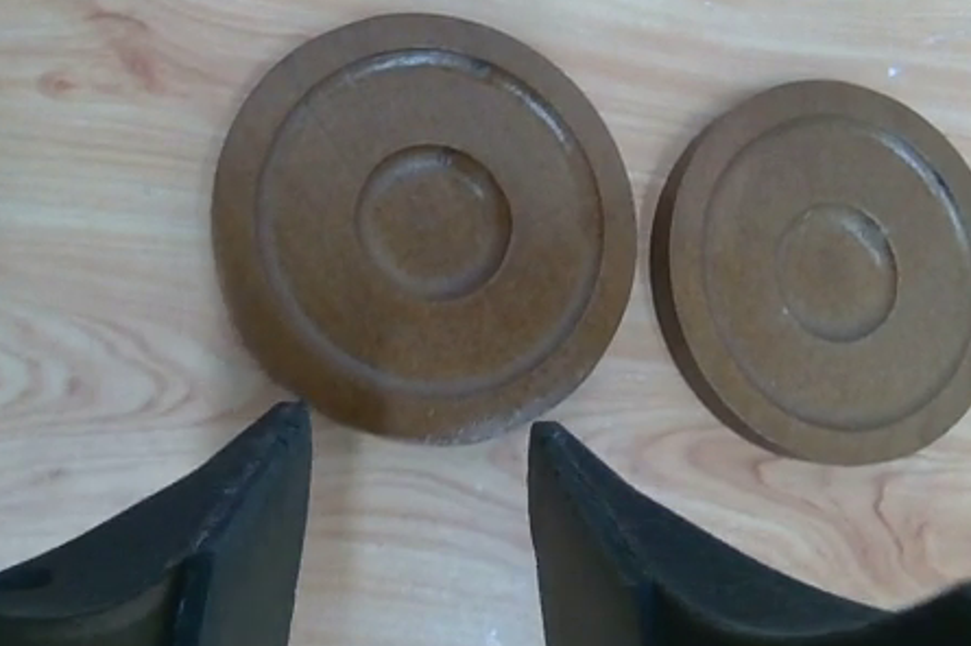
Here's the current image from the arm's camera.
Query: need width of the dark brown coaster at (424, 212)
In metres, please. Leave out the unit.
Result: 0.107
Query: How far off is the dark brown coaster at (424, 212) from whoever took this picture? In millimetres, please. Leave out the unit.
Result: 217
